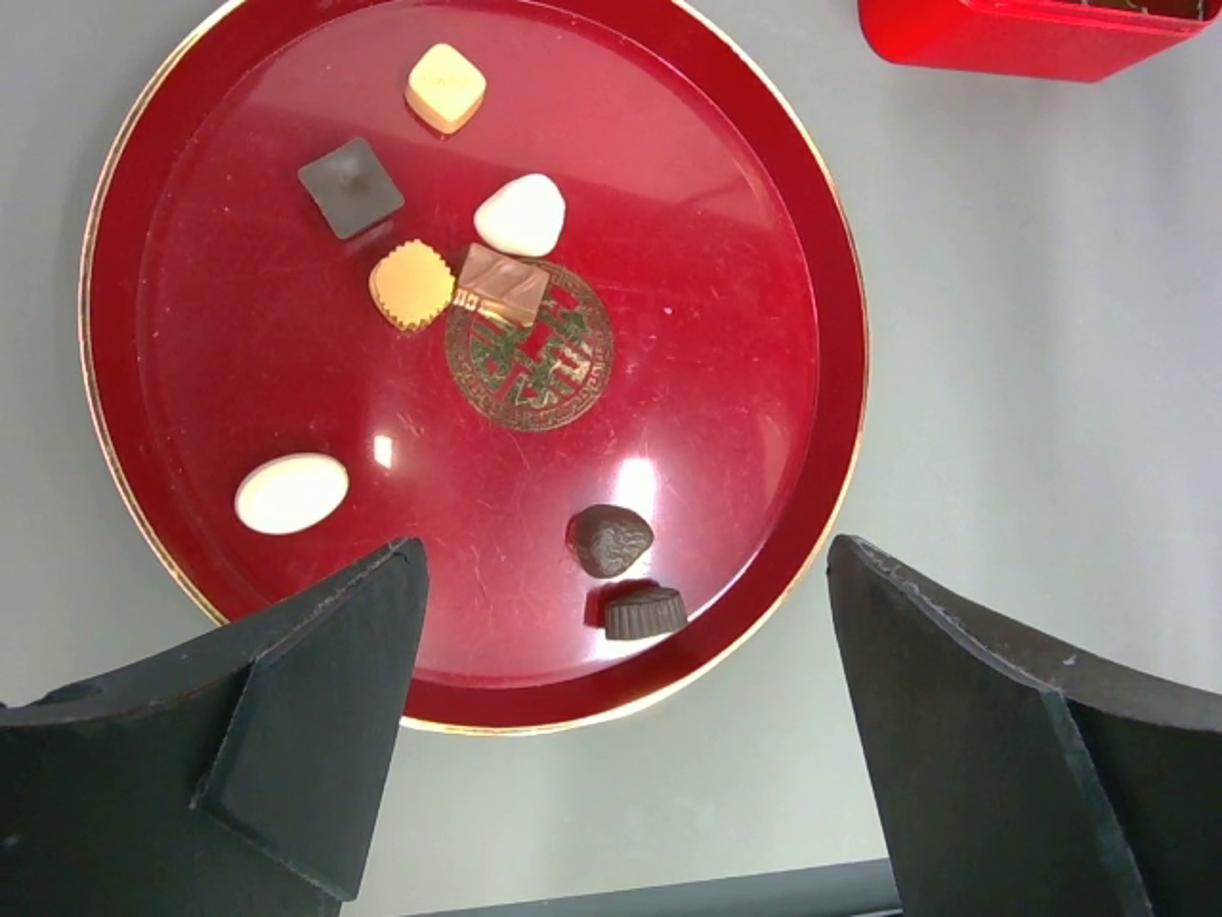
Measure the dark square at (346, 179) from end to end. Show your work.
True size ≈ 2.7 cm
Endpoints: (330, 154), (373, 223)
Size in the image = √((373 − 330)² + (223 − 154)²) = 81 px
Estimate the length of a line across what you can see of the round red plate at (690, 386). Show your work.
True size ≈ 30.0 cm
Endpoints: (86, 365), (865, 365)
Size in the image = 865 − 86 = 779 px
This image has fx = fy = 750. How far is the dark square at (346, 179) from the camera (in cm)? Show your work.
Distance from the camera = focal length × true size ÷ size in the image = 750 × 2.7 ÷ 81 = 25.0 cm
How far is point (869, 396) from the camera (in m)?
0.372
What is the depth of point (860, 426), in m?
0.336
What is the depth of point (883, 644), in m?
0.115
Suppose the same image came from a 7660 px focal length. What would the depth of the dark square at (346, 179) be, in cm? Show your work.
Distance from the camera = focal length × true size ÷ size in the image = 7660 × 2.7 ÷ 81 = 255.3 cm
